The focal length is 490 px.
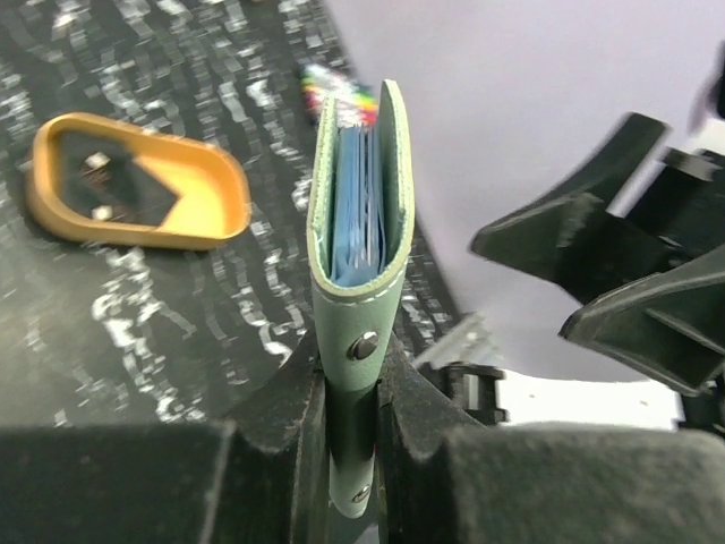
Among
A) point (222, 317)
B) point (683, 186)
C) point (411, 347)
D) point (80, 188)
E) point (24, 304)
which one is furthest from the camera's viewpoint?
point (411, 347)

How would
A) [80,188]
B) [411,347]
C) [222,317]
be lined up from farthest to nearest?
[411,347] → [222,317] → [80,188]

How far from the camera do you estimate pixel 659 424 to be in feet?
1.66

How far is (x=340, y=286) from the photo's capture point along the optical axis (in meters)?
0.08

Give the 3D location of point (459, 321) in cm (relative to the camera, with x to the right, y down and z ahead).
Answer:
(16.2, 8.2, 81.8)

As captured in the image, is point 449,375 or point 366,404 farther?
point 449,375

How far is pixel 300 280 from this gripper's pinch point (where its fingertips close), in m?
0.45

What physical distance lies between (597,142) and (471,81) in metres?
0.21

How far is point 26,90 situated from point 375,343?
1.592ft

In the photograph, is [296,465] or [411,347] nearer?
[296,465]

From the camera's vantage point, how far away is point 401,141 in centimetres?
9.6

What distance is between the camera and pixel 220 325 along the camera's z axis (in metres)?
0.49

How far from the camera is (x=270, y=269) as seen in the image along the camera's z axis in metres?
0.57

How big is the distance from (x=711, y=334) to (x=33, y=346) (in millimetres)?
439

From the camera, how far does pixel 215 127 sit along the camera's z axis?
572mm

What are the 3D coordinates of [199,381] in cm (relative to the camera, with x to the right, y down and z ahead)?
(-15.4, 10.4, 46.2)

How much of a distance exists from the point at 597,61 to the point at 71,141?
0.63 metres

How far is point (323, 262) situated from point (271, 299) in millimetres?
477

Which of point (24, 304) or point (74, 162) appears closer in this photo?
point (24, 304)

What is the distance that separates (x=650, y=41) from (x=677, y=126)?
111 mm

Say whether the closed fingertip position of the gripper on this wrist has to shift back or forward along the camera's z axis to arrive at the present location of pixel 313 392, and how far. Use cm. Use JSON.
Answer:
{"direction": "back", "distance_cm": 5.7}

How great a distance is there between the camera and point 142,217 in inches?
17.32

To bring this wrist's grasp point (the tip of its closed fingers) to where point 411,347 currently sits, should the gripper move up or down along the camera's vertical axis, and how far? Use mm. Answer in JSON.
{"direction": "down", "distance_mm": 89}

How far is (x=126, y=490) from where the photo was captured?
30mm

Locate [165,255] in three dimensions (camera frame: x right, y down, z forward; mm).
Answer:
(-192, -16, 477)

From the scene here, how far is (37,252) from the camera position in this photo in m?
0.40

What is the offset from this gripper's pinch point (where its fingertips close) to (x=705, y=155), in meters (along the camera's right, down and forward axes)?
(0.179, -0.079, 0.101)
